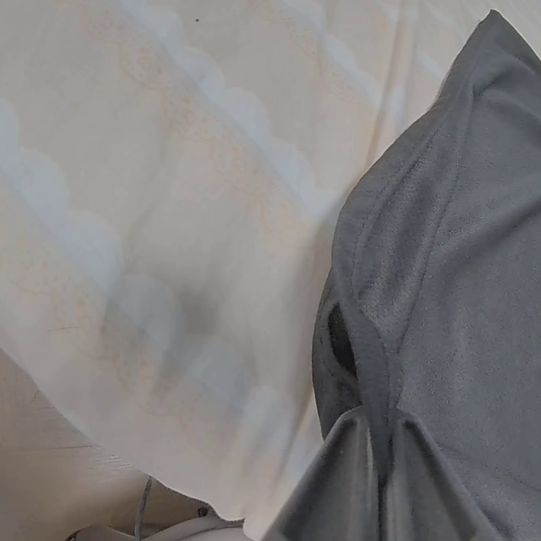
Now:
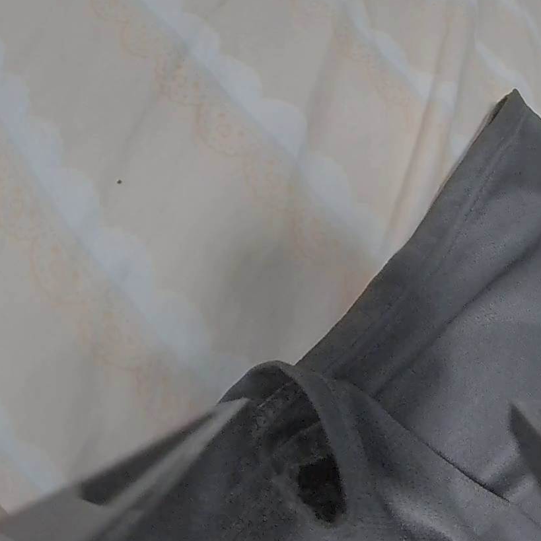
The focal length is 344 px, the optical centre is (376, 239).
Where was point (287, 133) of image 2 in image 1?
[311, 19]
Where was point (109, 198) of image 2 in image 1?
[189, 29]
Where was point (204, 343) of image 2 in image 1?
[265, 131]
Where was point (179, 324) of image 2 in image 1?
[245, 114]
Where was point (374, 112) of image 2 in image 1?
[364, 21]
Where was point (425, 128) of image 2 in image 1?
[397, 38]
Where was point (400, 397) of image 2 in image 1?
[412, 185]
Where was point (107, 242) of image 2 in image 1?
[187, 54]
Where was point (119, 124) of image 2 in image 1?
out of view
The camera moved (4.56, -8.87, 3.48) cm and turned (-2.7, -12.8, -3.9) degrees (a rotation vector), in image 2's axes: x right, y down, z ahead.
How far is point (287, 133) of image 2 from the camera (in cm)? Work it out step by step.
Same point in image 1: (311, 19)
Lens distortion: too large to triangulate
Depth by eye ≈ 13.2 cm
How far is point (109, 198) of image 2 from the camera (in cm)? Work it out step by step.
Same point in image 1: (189, 29)
Lens distortion: too large to triangulate
Depth by eye ≈ 10.0 cm
